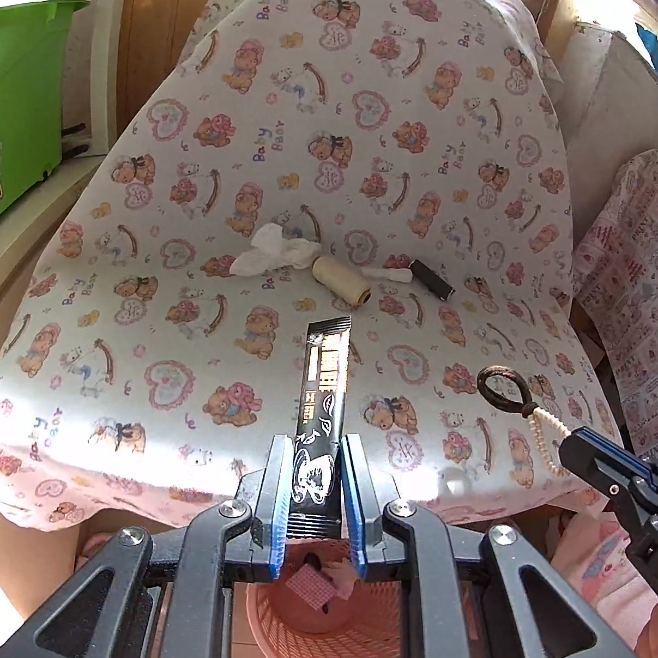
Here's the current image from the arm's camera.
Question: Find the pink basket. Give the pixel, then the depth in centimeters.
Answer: (309, 643), 37.8 cm

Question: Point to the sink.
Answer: I can't answer that: there isn't a sink in the photo.

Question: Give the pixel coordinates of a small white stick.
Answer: (388, 275)

